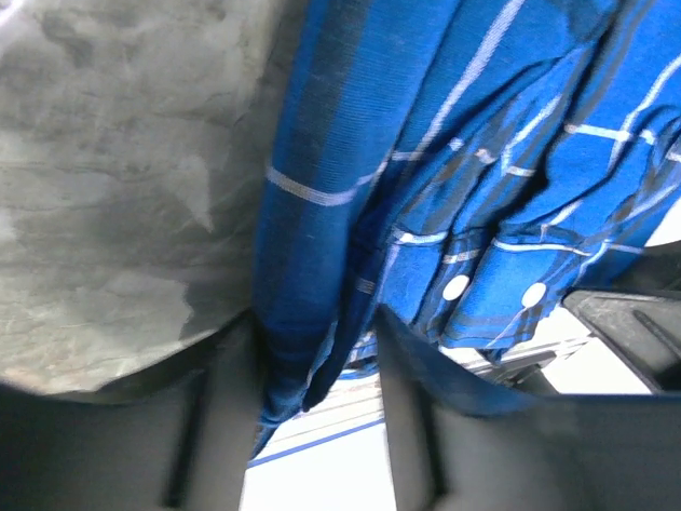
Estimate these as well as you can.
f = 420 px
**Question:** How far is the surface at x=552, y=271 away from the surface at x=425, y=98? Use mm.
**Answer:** 122

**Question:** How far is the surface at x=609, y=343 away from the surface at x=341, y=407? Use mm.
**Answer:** 168

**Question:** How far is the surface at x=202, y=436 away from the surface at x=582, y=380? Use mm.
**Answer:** 836

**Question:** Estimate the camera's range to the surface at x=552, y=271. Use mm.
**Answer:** 185

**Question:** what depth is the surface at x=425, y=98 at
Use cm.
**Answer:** 9.7

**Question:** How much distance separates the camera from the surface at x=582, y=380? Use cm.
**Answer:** 74.7

